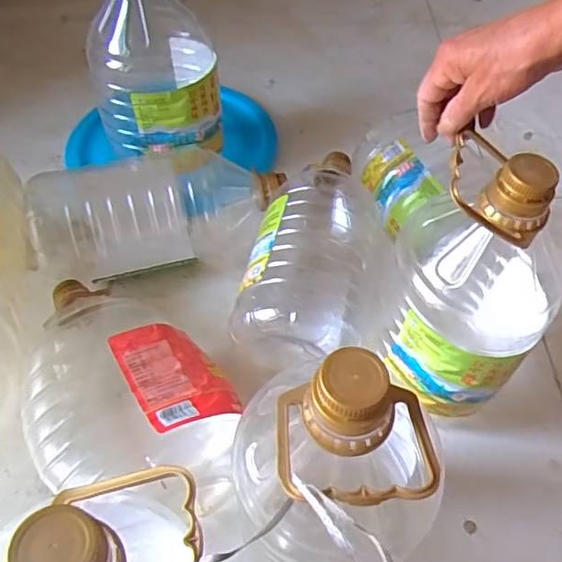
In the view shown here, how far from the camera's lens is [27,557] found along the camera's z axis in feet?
0.81

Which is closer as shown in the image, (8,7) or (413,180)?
(413,180)

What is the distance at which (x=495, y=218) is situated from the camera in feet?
1.44

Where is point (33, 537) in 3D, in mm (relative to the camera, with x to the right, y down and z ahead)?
(-112, 116, 253)

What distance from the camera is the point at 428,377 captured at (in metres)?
0.56

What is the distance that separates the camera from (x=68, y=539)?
258 mm

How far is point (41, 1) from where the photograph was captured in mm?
1146

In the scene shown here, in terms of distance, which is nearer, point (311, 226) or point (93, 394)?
point (93, 394)

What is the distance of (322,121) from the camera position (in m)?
0.98

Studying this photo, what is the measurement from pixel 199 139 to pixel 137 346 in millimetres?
320

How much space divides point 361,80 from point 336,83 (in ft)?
0.15

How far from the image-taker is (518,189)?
416 millimetres

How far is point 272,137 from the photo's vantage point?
37.11 inches

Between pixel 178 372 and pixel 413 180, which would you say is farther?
pixel 413 180

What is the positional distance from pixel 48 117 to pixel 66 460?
2.124ft

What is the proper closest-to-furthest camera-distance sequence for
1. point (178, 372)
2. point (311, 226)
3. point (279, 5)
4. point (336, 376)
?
point (336, 376), point (178, 372), point (311, 226), point (279, 5)

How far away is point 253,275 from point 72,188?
27.8 centimetres

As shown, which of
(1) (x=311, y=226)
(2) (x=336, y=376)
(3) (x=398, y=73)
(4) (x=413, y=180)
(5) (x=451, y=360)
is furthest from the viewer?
(3) (x=398, y=73)

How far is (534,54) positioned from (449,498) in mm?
452

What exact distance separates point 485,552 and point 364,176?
18.60 inches

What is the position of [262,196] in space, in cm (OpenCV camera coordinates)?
(-2.5, -11.6, 76.1)

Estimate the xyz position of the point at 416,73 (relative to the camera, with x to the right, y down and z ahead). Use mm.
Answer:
(255, -391, 1044)

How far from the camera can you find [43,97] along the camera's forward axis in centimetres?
96.5
